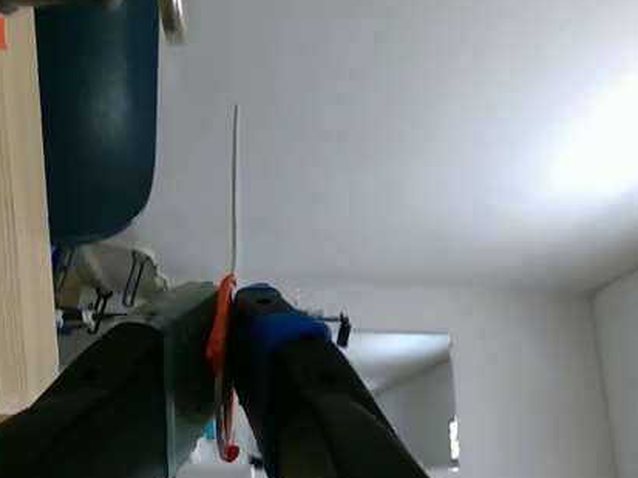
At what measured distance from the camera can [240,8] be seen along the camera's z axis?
118.2 cm

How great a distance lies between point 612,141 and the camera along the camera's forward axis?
161.8 centimetres

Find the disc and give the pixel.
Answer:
(237, 184)

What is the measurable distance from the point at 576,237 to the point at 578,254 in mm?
162

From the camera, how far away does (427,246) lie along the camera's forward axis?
223.8 cm

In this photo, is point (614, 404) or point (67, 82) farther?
point (614, 404)

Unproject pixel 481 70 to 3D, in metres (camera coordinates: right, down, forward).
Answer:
(0.350, -0.364, 1.364)

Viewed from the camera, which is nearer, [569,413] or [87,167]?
[87,167]

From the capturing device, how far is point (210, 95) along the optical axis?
1.418 metres

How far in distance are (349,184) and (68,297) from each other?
1.107 m

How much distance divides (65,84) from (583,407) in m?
2.520

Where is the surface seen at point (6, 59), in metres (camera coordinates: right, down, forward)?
(-0.213, -0.122, 0.409)

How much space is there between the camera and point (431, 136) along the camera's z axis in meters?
1.595

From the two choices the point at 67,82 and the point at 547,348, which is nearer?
the point at 67,82

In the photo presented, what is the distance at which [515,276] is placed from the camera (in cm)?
250.9

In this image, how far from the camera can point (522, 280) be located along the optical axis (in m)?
2.568

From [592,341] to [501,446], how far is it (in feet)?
2.019

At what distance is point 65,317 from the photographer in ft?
6.079
